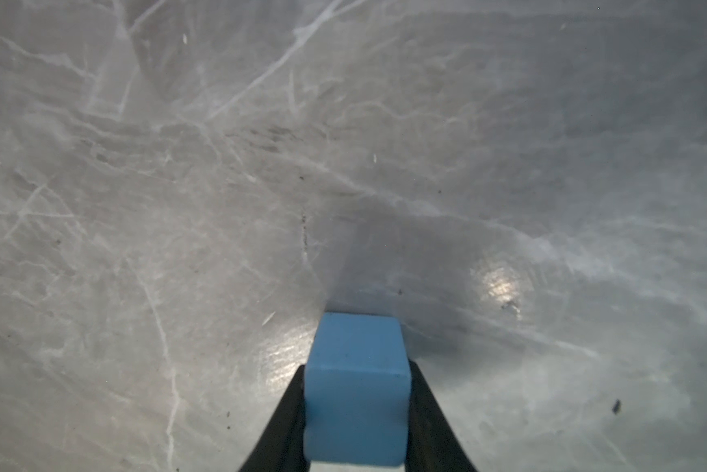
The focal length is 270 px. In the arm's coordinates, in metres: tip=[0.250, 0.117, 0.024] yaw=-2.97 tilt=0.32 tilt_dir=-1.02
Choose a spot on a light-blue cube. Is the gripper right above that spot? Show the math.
Light-blue cube: at (357, 389)
Where the gripper would land: (353, 377)
Gap right in the picture ≈ 0.004 m
Gap up in the picture ≈ 0.010 m (measured parallel to the ground, though from here the point appears below the landing spot)
Picture right, in the arm's axes = (cos(yaw), sin(yaw)) = (cos(-2.97), sin(-2.97)) = (-0.985, -0.171)
Picture up, in the arm's axes = (-sin(yaw), cos(yaw)) = (0.171, -0.985)
Move = gap right * picture right + gap up * picture up = 0.004 * (-0.985, -0.171) + 0.010 * (0.171, -0.985) = (-0.002, -0.011) m
New position = tip + move = (0.250, 0.117) + (-0.002, -0.011) = (0.248, 0.106) m
Length of the move = sqrt((-0.002)^2 + (-0.011)^2) = 0.011 m
Lined up (within 0.02 m)? 0.011 < 0.02, so yes
